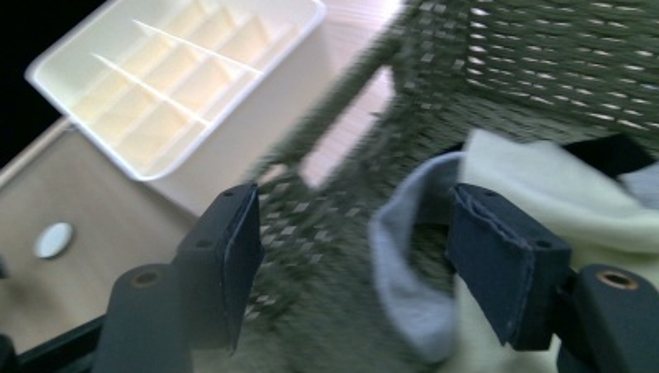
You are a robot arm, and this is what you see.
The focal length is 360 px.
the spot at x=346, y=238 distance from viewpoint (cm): 25
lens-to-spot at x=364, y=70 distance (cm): 18
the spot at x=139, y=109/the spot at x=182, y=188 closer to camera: spot at x=182, y=188
